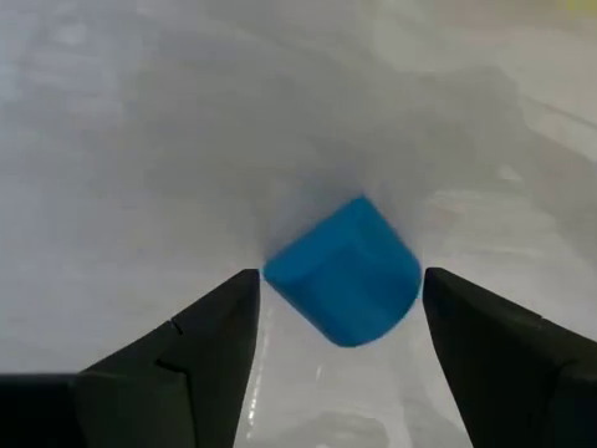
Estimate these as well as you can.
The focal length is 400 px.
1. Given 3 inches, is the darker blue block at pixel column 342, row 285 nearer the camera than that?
no
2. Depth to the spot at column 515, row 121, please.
4.3 inches
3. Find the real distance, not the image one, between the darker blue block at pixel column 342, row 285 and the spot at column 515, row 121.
2.6 inches
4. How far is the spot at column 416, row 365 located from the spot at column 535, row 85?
4.1 inches
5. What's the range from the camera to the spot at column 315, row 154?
4.6 inches
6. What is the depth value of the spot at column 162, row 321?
5.7 inches
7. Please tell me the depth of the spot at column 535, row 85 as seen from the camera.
4.1 inches
